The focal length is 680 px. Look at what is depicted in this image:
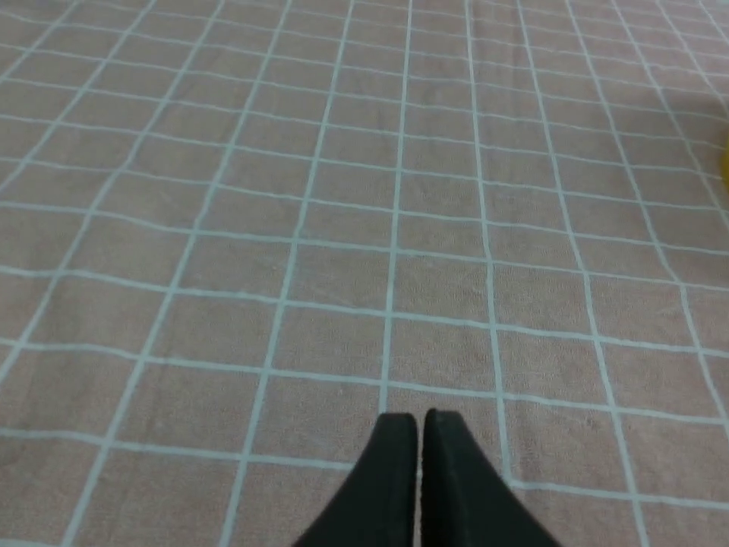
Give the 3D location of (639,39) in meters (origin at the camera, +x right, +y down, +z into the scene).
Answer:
(0.243, -0.207, 0.603)

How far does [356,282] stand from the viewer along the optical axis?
32.9 centimetres

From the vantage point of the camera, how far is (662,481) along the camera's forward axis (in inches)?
10.35

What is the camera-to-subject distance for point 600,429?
278 mm

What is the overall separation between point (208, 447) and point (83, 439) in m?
0.045

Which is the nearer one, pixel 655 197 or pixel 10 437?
pixel 10 437

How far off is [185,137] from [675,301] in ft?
0.933

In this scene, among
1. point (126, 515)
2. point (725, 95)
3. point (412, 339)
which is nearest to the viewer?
point (126, 515)

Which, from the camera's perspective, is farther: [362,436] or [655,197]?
[655,197]

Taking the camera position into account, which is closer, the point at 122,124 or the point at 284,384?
the point at 284,384

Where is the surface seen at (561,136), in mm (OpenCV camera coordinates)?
(132, -92, 457)

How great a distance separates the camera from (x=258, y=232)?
1.147ft

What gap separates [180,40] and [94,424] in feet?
1.072

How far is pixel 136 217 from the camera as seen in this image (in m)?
0.349

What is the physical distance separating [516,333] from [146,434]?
0.540ft

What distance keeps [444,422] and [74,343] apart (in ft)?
0.728

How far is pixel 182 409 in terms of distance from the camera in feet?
0.877

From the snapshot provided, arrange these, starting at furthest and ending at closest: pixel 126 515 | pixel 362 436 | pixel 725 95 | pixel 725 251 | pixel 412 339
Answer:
pixel 725 95, pixel 725 251, pixel 412 339, pixel 362 436, pixel 126 515

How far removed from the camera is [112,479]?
24.3 cm

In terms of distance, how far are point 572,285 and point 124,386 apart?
0.215 meters

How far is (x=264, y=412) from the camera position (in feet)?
0.883

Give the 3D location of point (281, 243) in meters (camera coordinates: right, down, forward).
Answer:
(-0.042, -0.015, 0.345)

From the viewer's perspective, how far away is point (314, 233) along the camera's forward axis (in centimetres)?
35.3
